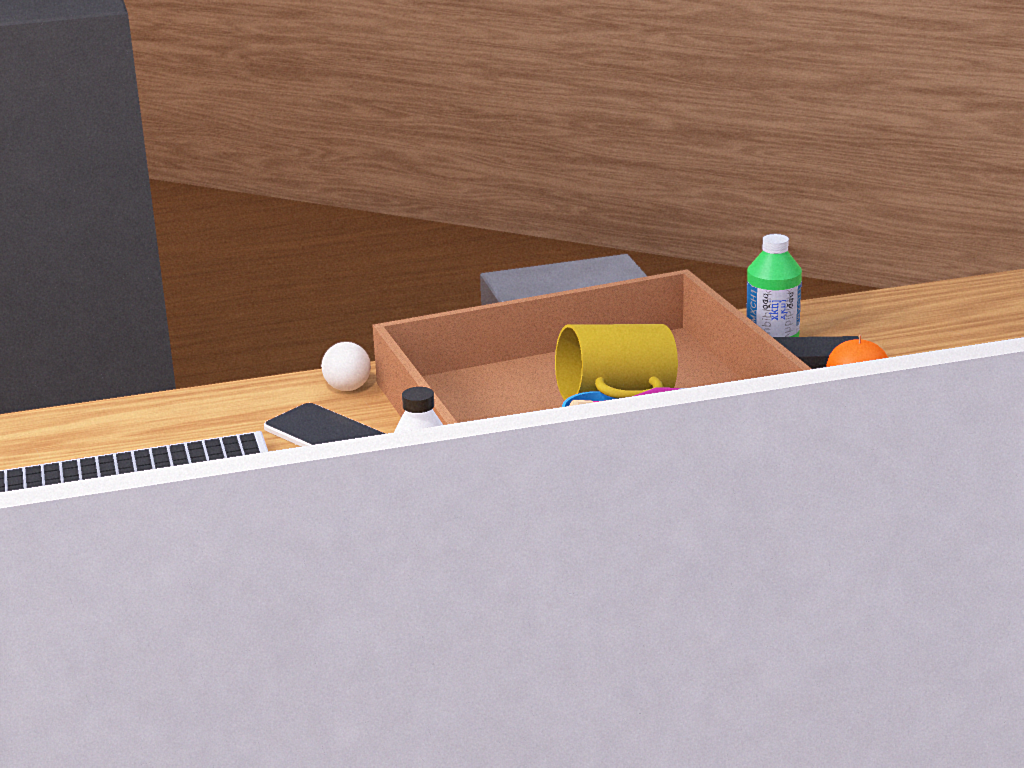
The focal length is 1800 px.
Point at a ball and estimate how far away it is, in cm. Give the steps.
Location: (346, 366)
Opposite edges: (322, 366), (370, 366)
Span in the image = 370 - 322 = 48 px
True span ≈ 5.5 cm
Depth = focal length × true span / span in the image = 1800 × 5.5 / 48 = 206.2 cm
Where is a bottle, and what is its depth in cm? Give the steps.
Location: (775, 289)
Opposite edges: (747, 284), (800, 286)
Span in the image = √((800 - 747)² + (286 - 284)²) = 53 px
True span ≈ 6.2 cm
Depth = focal length × true span / span in the image = 1800 × 6.2 / 53 = 210.6 cm
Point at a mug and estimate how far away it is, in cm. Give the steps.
Location: (615, 359)
Opposite edges: (555, 362), (677, 362)
Span in the image = 677 - 555 = 122 px
True span ≈ 13.5 cm
Depth = focal length × true span / span in the image = 1800 × 13.5 / 122 = 199.2 cm
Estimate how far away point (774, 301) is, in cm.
212.2
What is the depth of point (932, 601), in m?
1.28
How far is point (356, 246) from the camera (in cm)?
508.8
